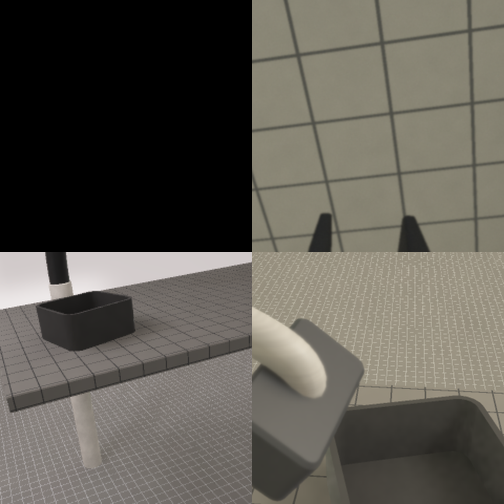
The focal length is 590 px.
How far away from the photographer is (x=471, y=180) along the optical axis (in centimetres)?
37.7

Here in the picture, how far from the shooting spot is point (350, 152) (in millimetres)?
360

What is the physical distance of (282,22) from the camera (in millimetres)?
307

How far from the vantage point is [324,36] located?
313 millimetres

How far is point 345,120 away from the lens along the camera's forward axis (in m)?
0.346

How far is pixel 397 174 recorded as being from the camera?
1.219 feet

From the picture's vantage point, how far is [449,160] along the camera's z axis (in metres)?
0.367
